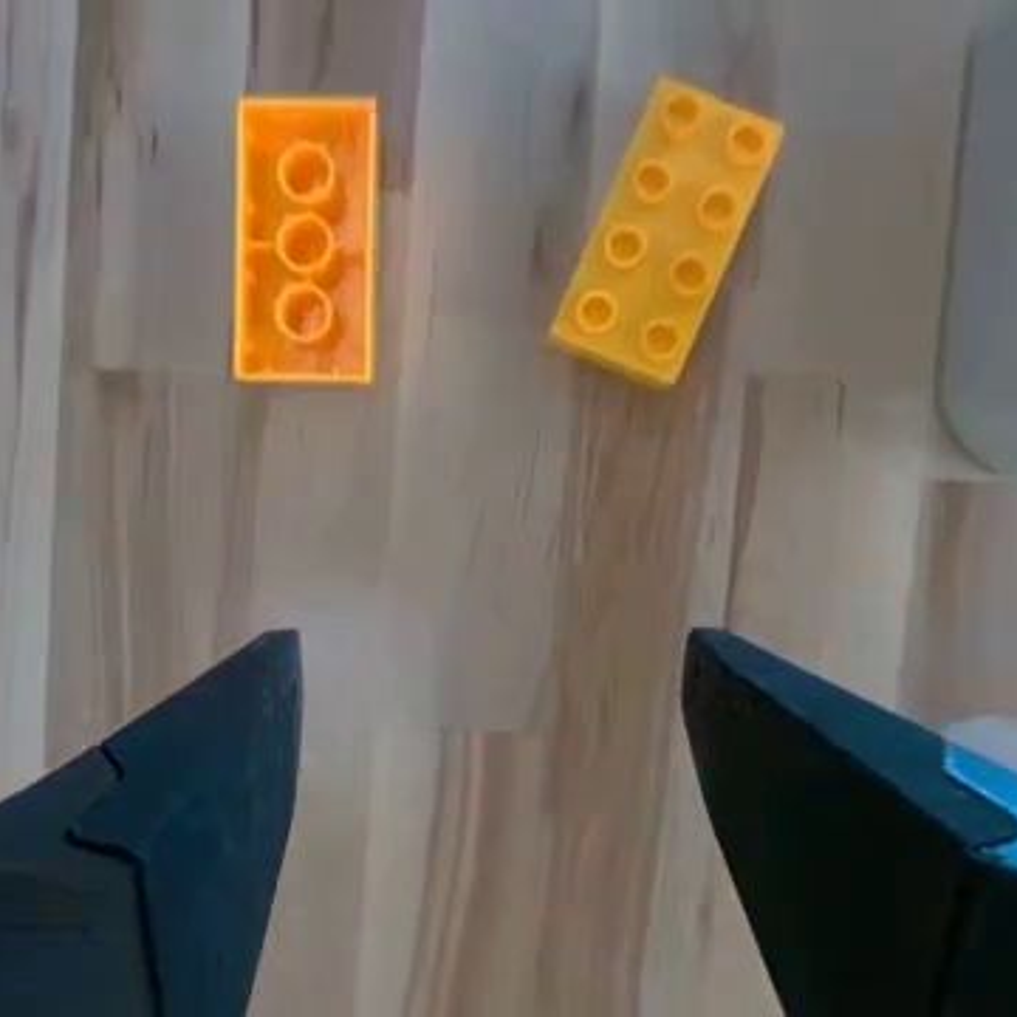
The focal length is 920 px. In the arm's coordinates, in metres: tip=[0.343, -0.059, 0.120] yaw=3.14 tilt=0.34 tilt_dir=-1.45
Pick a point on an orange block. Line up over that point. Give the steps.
Orange block: pixel (306, 241)
Spot straight below the gripper: (478, 572)
Gap right in the picture ≈ -0.041 m
Gap up in the picture ≈ 0.080 m
Picture right, in the arm's axes = (cos(yaw), sin(yaw)) = (cos(3.14), sin(3.14)) = (-1.000, 0.002)
Picture up, in the arm's axes = (-sin(yaw), cos(yaw)) = (-0.002, -1.000)
Move = gap right × picture right + gap up × picture up = -0.041 × (-1.000, 0.002) + 0.080 × (-0.002, -1.000) = (0.041, -0.080) m
Target = tip + move = (0.343, -0.059) + (0.041, -0.080) = (0.384, -0.139) m
Length of the move = √(0.041² + (-0.080)²) = 0.090 m
Lined up to begin with (within 0.02 m)? 0.090 ≥ 0.02, so no
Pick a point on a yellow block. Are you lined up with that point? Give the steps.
Yellow block: pixel (665, 233)
Spot straight below the gripper: (478, 572)
Gap right in the picture ≈ 0.042 m
Gap up in the picture ≈ 0.081 m
Picture right, in the arm's axes = (cos(yaw), sin(yaw)) = (cos(3.14), sin(3.14)) = (-1.000, 0.002)
Picture up, in the arm's axes = (-sin(yaw), cos(yaw)) = (-0.002, -1.000)
Move = gap right × picture right + gap up × picture up = 0.042 × (-1.000, 0.002) + 0.081 × (-0.002, -1.000) = (-0.042, -0.081) m
Target = tip + move = (0.343, -0.059) + (-0.042, -0.081) = (0.301, -0.140) m
Length of the move = √((-0.042)² + (-0.081)²) = 0.091 m
Lined up (within 0.02 m)? 0.091 ≥ 0.02, so no
